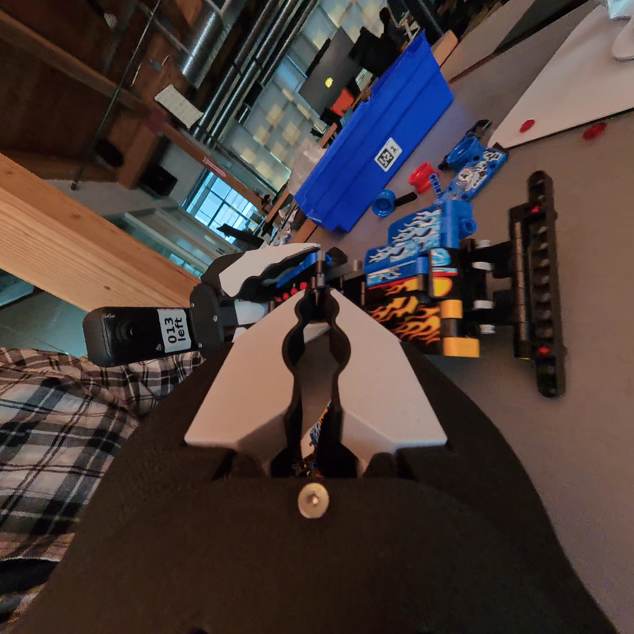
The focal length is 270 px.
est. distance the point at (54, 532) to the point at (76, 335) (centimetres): 293
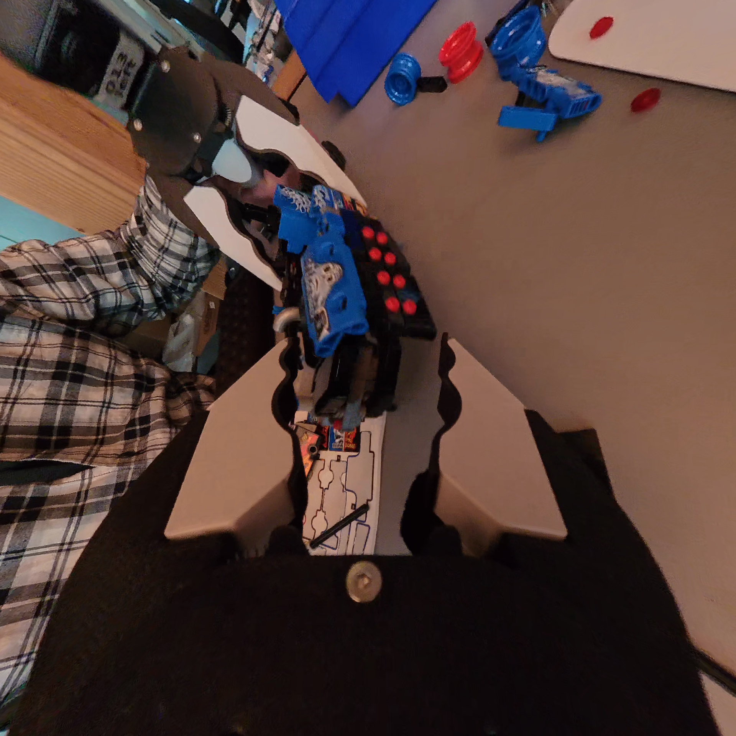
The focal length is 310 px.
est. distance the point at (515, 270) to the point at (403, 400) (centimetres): 10
